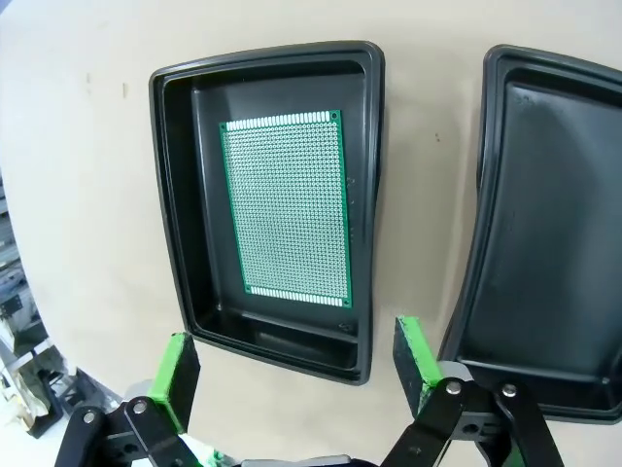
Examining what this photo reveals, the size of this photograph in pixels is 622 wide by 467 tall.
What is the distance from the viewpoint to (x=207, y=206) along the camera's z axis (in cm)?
23.2

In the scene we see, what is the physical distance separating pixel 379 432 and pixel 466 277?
0.561ft

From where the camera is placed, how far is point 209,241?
0.240m

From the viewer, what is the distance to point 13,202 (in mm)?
386

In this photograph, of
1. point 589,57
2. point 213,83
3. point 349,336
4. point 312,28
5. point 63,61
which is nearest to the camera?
point 589,57

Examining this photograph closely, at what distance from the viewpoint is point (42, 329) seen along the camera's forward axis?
1.908 metres

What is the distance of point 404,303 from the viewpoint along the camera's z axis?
203 mm

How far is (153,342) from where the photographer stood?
1.081 feet

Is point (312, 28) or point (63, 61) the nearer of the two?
point (312, 28)

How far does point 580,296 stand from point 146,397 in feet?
0.695

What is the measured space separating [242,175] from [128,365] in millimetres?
312

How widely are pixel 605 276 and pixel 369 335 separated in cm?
14.0

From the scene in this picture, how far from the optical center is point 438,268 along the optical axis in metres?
0.187

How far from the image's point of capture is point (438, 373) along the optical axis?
0.328ft

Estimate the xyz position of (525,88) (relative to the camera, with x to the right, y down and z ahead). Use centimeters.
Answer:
(10.1, -7.3, 13.5)

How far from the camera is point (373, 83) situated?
13.7 centimetres

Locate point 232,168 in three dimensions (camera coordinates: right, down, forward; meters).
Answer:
(-0.051, -0.046, 0.216)

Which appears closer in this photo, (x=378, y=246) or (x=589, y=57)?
(x=589, y=57)

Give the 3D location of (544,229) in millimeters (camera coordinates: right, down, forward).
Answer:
(120, -6, 155)

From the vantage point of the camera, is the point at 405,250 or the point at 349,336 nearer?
the point at 405,250

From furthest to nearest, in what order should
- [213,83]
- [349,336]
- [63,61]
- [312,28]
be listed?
[63,61] → [349,336] → [213,83] → [312,28]

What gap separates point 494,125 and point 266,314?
0.191 metres

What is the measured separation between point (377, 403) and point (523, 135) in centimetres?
20.4
